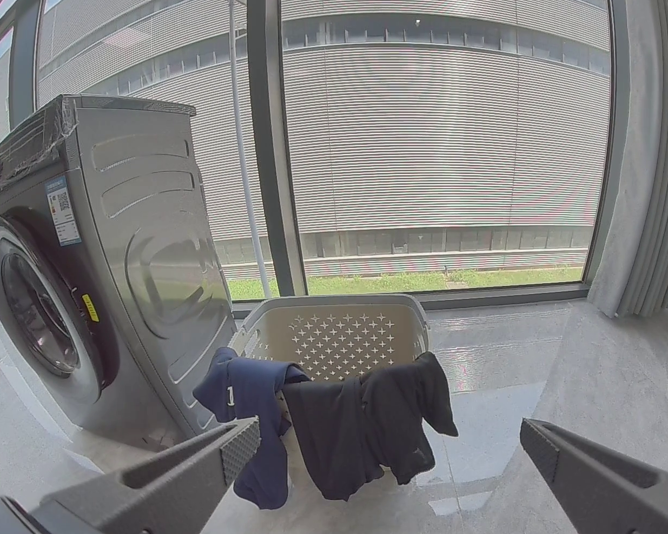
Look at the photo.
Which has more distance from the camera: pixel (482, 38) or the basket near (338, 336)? Pixel (482, 38) sits farther back.
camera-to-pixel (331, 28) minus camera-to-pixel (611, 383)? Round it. Roughly 0.27 m farther from the camera.
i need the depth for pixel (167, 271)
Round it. It's roughly 0.60 m from the lens.
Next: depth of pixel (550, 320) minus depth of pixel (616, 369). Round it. That's about 0.33 m.
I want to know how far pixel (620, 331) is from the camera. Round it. 0.80 m.
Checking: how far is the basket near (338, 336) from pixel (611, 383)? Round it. Approximately 0.91 m.
